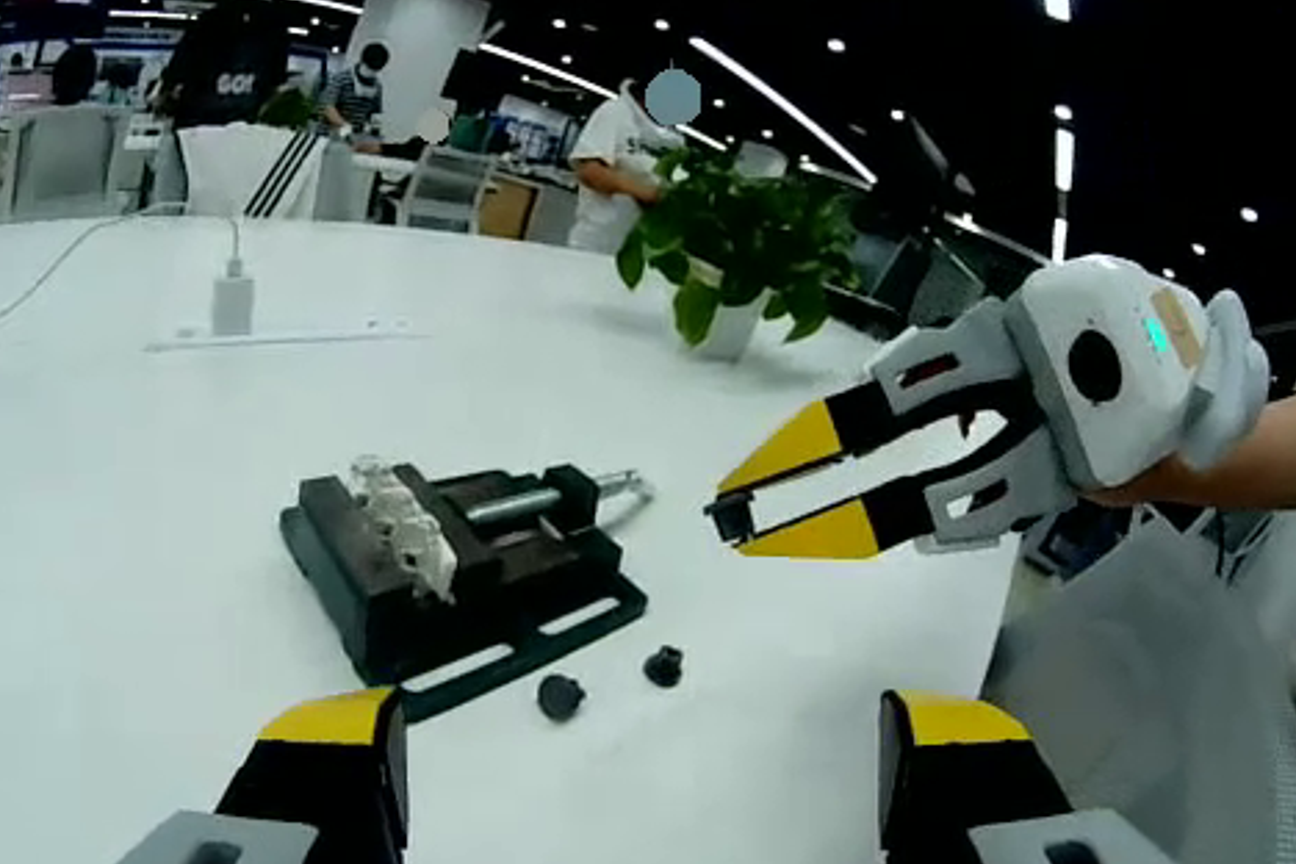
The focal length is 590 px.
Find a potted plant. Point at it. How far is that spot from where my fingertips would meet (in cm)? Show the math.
Where the fingertips would meet: at (652, 722), depth ≈ 11.6 cm
Potted plant: at (751, 247), depth ≈ 74.8 cm
Forward = object depth - fingertip depth = 74.8 - 11.6 = 63.2 cm
Right of the fingertips ≈ 15.3 cm
Down from the fingertips ≈ -32.8 cm
Distance = √(forward² + right² + down²) = √(63.2² + 15.3² + (-32.8)²) = 72.8 cm
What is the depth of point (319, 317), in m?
0.52
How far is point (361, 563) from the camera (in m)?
0.20
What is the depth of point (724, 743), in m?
0.23
